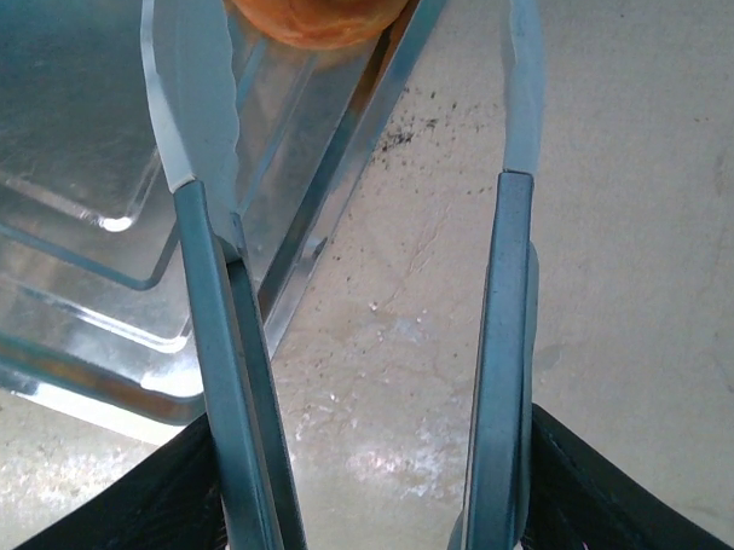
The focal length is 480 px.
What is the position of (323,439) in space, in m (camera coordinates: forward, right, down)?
(0.253, -0.023, 0.088)

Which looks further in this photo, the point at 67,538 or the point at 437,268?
the point at 437,268

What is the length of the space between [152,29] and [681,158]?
0.26 meters

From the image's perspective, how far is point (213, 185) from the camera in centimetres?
10.1

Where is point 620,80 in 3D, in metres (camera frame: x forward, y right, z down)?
(0.241, 0.131, -0.100)

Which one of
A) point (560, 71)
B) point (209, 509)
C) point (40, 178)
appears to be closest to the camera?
point (209, 509)

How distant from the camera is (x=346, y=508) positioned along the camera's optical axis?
26.3 centimetres

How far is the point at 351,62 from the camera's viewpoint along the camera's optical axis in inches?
8.69

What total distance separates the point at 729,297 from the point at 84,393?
0.35 meters

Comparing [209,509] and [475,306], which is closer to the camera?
[209,509]

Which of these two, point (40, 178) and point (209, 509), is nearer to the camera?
point (209, 509)

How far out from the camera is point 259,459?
3.08 inches

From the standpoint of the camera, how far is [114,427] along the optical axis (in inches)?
9.11

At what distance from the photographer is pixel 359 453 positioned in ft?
0.85

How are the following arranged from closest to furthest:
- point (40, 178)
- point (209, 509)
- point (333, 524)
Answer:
point (209, 509)
point (40, 178)
point (333, 524)

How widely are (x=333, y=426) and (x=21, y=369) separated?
0.15 metres

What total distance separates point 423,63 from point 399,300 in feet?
0.38

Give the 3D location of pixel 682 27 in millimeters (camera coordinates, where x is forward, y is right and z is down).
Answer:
(240, 163, -128)

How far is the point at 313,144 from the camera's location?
0.23 meters

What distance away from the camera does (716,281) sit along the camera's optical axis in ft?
0.89

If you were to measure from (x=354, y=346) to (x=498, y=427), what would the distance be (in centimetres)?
17.2

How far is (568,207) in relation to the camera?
24.9 cm

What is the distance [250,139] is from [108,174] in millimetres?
67
